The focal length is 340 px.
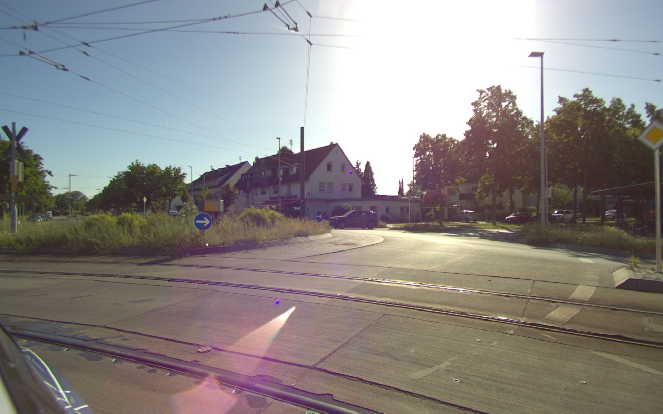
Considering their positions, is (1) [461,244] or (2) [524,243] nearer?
(1) [461,244]

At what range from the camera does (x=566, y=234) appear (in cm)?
1408

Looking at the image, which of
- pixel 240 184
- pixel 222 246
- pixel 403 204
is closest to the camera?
pixel 222 246

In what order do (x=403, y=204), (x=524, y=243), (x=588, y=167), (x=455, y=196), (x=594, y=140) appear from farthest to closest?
(x=455, y=196) > (x=403, y=204) > (x=588, y=167) > (x=594, y=140) > (x=524, y=243)

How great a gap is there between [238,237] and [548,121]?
35537mm

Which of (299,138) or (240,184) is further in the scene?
(240,184)

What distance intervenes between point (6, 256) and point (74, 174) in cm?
2941

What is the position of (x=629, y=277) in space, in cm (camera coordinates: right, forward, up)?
(547, 623, -127)

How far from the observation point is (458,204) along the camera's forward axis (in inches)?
2676

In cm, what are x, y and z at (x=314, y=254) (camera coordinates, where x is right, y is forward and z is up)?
(-36, 1015, -139)

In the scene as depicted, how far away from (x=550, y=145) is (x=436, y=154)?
469 inches

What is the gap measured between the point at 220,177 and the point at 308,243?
65.2 metres

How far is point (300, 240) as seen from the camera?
1317 centimetres

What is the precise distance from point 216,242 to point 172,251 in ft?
4.33

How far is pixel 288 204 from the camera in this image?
49492mm

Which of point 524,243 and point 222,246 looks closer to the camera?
point 222,246

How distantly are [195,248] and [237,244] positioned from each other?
4.26 ft

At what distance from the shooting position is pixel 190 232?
1145cm

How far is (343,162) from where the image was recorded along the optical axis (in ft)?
162

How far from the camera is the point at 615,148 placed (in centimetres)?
3181

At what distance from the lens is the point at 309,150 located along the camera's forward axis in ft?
173

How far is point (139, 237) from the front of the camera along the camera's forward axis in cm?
1159

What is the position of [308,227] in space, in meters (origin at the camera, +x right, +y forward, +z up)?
(-0.80, 15.77, -0.96)
